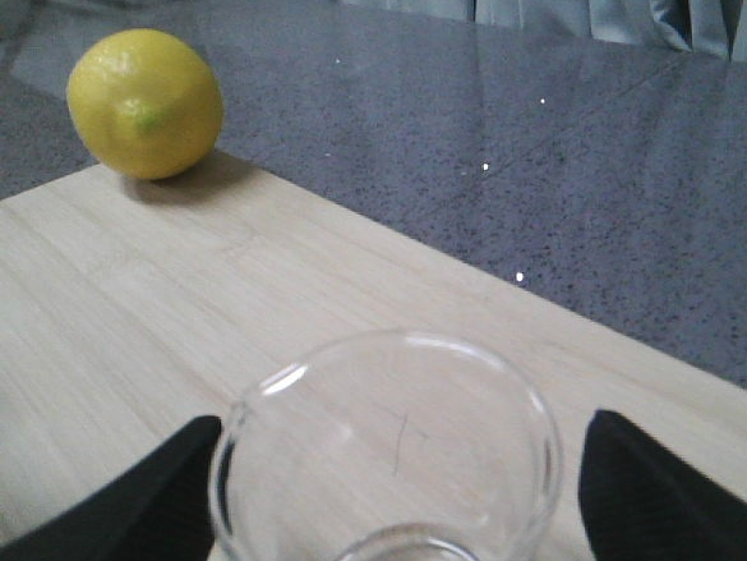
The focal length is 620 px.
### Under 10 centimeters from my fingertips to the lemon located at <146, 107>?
nope

